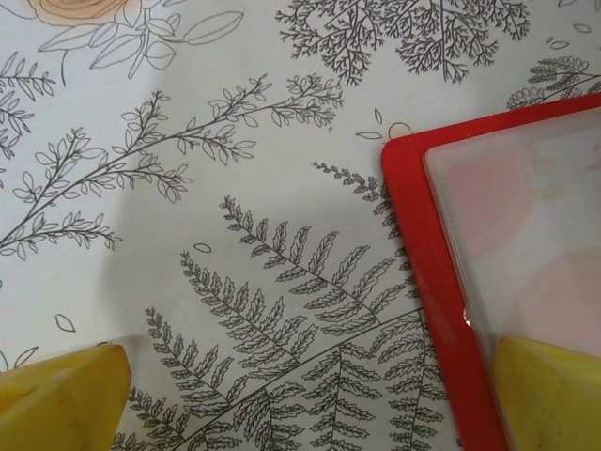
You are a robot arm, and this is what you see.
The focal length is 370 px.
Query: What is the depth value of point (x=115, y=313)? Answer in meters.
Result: 0.101m.
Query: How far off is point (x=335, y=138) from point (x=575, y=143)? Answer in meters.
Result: 0.069m.
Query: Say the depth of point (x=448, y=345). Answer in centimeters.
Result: 9.9cm.
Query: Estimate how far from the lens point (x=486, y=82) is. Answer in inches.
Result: 4.5in.
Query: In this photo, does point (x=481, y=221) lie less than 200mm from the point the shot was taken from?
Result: Yes.
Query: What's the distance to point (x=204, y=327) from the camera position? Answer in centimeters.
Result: 10.1cm.
